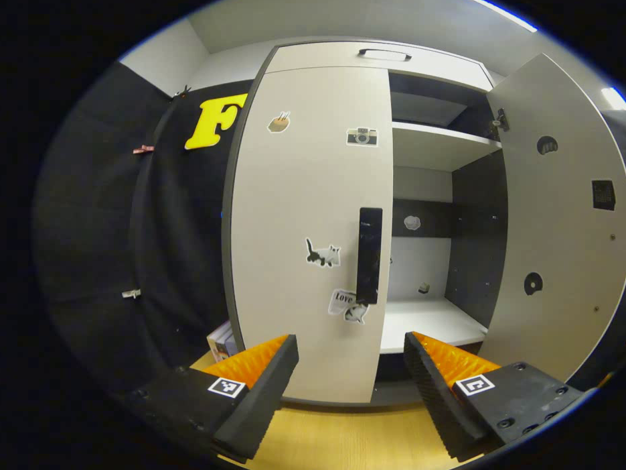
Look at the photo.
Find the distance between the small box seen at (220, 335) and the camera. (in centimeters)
51.0 centimeters.
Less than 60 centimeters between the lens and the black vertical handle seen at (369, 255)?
yes
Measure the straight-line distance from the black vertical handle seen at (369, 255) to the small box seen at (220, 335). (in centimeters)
Straight line: 51.0 centimeters.
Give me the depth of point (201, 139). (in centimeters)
Close to 74.7 centimeters.
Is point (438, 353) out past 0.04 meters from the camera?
yes
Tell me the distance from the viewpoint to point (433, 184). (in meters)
Somewhere near 0.559 meters.
